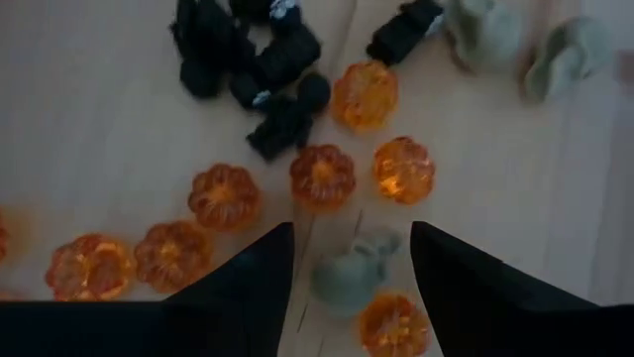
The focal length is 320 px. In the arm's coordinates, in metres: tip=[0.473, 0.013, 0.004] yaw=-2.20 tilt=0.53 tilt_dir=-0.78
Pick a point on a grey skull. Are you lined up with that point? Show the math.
Grey skull: pixel (349, 277)
Spot straight below the gripper: (344, 235)
Error right in the picture ≈ 0.001 m
Error up in the picture ≈ -0.014 m
Picture right, in the arm's axes = (cos(yaw), sin(yaw)) = (cos(-2.20), sin(-2.20)) = (-0.589, -0.808)
Picture up, in the arm's axes = (-sin(yaw), cos(yaw)) = (0.808, -0.589)
Move = error right × picture right + error up × picture up = 0.001 × (-0.589, -0.808) + (-0.014) × (0.808, -0.589) = (-0.012, 0.007) m
New position = tip + move = (0.473, 0.013) + (-0.012, 0.007) = (0.461, 0.020) m
Distance to move = √((-0.012)² + 0.007²) = 0.014 m
Lined up (within 0.02 m)? 0.014 < 0.02, so yes
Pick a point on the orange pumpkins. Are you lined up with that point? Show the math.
Orange pumpkins: pixel (322, 178)
Spot straight below the gripper: (344, 235)
Error right in the picture ≈ -0.008 m
Error up in the picture ≈ 0.019 m
Picture right, in the arm's axes = (cos(yaw), sin(yaw)) = (cos(-2.20), sin(-2.20)) = (-0.589, -0.808)
Picture up, in the arm's axes = (-sin(yaw), cos(yaw)) = (0.808, -0.589)
Move = error right × picture right + error up × picture up = -0.008 × (-0.589, -0.808) + 0.019 × (0.808, -0.589) = (0.020, -0.005) m
New position = tip + move = (0.473, 0.013) + (0.020, -0.005) = (0.493, 0.008) m
Distance to move = √(0.020² + (-0.005)²) = 0.021 m
Lined up (within 0.02 m)? 0.021 ≥ 0.02, so no
